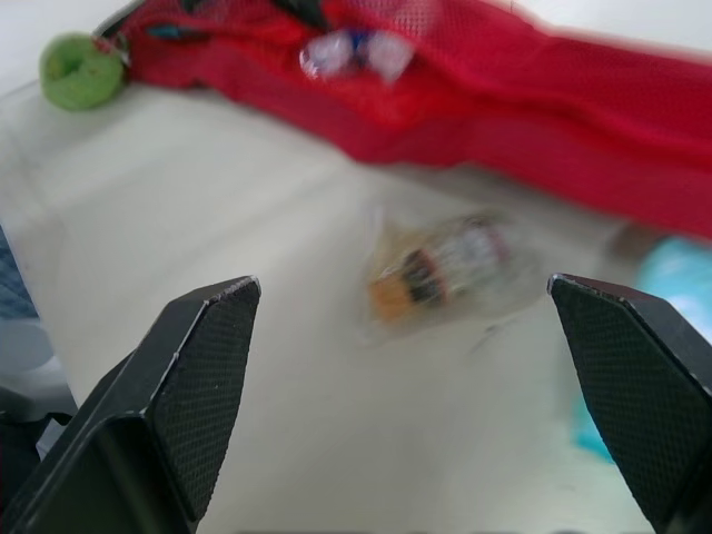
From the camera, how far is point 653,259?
166 millimeters
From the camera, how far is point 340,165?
239 millimeters
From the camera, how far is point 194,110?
280 millimeters
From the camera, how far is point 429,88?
242 millimeters
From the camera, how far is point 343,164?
239 millimeters
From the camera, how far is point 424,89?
243 millimeters
